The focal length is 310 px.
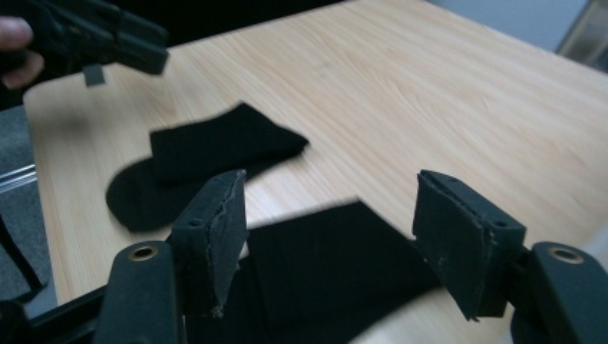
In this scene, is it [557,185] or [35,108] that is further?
[35,108]

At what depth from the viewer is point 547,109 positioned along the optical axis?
0.334m

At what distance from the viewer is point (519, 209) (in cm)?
24.5

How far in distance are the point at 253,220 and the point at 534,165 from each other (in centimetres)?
25.3

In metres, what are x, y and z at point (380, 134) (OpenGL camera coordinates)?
(0.075, 0.037, -0.304)

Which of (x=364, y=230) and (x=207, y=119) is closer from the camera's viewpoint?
(x=364, y=230)

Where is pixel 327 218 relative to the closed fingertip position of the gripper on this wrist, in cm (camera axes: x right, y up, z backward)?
(0.9, -2.8, -11.6)

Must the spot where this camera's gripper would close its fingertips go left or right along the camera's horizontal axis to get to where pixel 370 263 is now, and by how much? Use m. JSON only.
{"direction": "right", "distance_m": 0.035}

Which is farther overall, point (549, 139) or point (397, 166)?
point (549, 139)

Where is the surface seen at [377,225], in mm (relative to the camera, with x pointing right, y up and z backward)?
(53, -38, -221)

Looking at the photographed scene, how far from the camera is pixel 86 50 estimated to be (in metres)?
0.235

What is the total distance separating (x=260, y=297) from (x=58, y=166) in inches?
8.62

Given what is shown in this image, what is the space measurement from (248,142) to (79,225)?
0.485 feet

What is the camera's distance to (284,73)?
37.5 cm

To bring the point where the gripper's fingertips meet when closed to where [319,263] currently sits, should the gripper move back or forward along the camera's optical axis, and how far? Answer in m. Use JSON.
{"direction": "forward", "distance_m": 0.093}

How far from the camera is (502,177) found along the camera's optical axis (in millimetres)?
268

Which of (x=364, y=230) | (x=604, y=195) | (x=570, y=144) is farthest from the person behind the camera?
(x=570, y=144)

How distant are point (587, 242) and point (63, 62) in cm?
41.4

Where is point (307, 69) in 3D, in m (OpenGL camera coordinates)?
(0.005, 0.125, -0.382)

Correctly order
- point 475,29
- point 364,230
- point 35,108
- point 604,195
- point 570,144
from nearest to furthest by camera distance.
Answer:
1. point 364,230
2. point 604,195
3. point 570,144
4. point 35,108
5. point 475,29

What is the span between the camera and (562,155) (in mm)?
287

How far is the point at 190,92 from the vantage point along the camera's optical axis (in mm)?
348

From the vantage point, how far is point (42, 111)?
32.2cm

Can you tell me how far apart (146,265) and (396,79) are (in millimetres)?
362

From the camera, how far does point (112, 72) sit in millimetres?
374

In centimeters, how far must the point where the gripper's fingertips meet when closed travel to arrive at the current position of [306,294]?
10.6

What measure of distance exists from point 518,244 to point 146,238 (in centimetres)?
22.7
